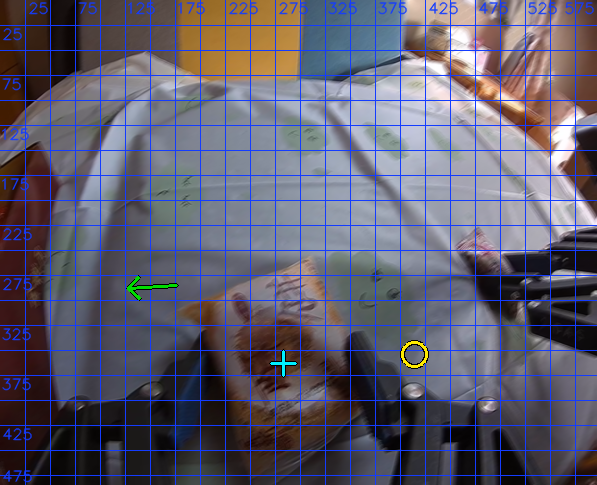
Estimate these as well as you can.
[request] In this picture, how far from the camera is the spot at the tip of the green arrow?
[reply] approx. 0.128 m
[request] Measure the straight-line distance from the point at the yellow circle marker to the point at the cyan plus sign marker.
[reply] approx. 0.079 m
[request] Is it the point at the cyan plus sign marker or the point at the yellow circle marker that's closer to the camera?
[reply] the point at the cyan plus sign marker
